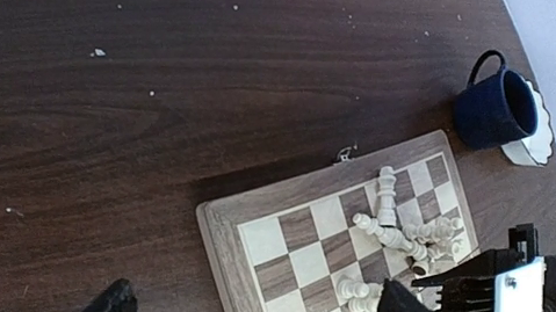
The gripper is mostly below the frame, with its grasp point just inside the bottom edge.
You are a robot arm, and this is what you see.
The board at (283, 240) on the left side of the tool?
no

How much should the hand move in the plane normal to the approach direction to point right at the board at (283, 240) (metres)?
You'd move 0.020 metres right and 0.128 metres down.

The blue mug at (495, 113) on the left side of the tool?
no

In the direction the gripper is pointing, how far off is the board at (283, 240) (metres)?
Looks like 0.153 metres.

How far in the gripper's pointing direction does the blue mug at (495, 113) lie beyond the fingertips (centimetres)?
29.5 centimetres ahead.

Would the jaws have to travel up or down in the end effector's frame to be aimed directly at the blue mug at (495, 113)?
Shift down.

